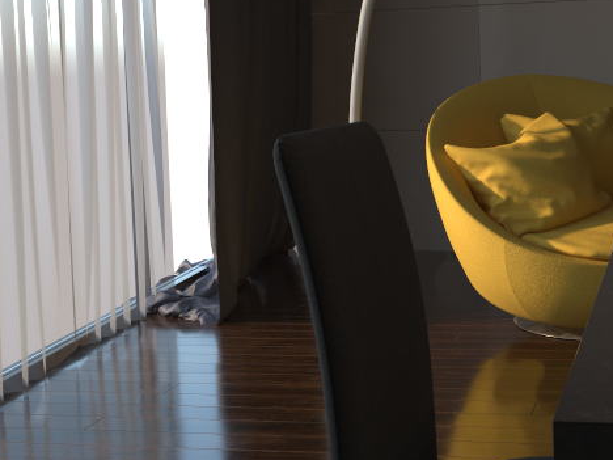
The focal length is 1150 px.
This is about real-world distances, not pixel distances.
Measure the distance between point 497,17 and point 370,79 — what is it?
2.78 ft

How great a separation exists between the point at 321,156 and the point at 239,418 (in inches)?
93.9

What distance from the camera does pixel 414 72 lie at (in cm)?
654

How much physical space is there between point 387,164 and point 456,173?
9.41ft

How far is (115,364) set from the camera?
4.39 metres

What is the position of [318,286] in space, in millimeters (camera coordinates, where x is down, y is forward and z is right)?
(60, 1267, 14)

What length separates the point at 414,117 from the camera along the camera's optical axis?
21.6ft

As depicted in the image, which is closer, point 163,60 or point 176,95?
point 163,60

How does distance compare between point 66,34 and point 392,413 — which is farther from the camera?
point 66,34

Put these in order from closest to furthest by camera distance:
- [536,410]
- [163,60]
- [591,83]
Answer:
[536,410]
[591,83]
[163,60]

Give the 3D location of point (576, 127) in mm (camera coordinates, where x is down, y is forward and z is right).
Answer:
(-421, 4689, 1122)

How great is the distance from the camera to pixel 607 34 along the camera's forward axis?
6.10 metres

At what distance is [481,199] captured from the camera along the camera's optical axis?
4.42 m

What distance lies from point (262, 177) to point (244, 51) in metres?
0.68

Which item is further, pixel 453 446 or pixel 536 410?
pixel 536 410

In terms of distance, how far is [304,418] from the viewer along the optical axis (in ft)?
11.7

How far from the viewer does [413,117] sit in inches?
259

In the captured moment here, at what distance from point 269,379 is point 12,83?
1310mm

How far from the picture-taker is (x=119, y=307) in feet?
16.2

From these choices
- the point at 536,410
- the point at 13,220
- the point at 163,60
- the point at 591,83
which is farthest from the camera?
the point at 163,60

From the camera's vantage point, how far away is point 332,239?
4.22ft

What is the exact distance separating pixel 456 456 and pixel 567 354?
1.13 meters

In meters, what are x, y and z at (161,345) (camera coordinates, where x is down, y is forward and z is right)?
(0.44, 4.66, -0.56)
